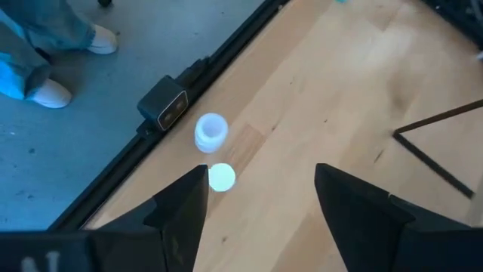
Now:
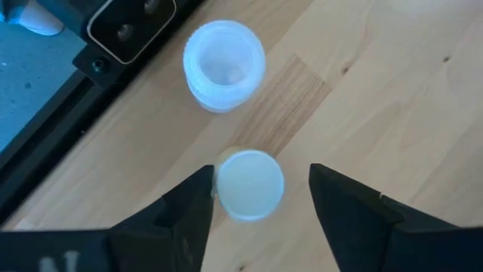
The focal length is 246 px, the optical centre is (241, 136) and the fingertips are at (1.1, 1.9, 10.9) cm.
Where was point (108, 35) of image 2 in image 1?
[162, 119]
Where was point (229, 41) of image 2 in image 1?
[212, 121]
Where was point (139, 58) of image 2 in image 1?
[169, 128]
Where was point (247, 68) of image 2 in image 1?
[220, 131]
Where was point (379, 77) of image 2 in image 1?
[292, 131]
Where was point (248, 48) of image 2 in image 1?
[220, 123]
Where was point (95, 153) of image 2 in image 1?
[143, 176]
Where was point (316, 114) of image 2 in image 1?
[259, 151]
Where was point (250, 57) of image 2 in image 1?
[221, 126]
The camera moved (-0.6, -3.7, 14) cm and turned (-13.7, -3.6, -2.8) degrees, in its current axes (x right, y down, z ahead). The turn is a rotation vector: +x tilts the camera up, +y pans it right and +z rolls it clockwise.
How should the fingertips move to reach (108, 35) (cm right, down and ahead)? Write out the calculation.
Same point in image 1: (162, 119)
Lens distortion: small
Without the rotation = (162, 119) rotated by (13.7, 3.6, 2.8) degrees = (178, 55)
Parallax in x = 178 - 108 = 70 px
Pixels from centre = 178 - 241 = -63 px
Depth = (focal length * move right - pixels from centre * move ahead) / parallax = (246 * (-0.6) - (-63) * 14) / 70 = (-147.6 - (-882)) / 70 = 734.4 / 70 = 10.5 cm
Right of the camera = (x - centre x) * depth / focal length = (108 - 241) * 10.5 / 246 = -5.7 cm
Down from the camera = (y - centre y) * depth / focal length = (35 - 136) * 10.5 / 246 = -4.3 cm
Offset = (right, down, depth) - fingertips = (-5.7, -4.3, 10.5) - (1.1, 1.9, 10.9) = (-6.8, -6.2, -0.4) cm
Between the fingers? no
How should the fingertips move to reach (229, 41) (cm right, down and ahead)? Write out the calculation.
Same point in image 1: (212, 121)
Lens distortion: small, but the parallax is too slight for a reliable depth
Depth by eye ≈ 9.0 cm
Right of the camera = (x - centre x) * depth / focal length = (229 - 241) * 9.0 / 246 = -0.4 cm
Down from the camera = (y - centre y) * depth / focal length = (41 - 136) * 9.0 / 246 = -3.5 cm
Offset = (right, down, depth) - fingertips = (-0.4, -3.5, 9.0) - (1.1, 1.9, 10.9) = (-1.5, -5.4, -1.9) cm
Between the fingers? no
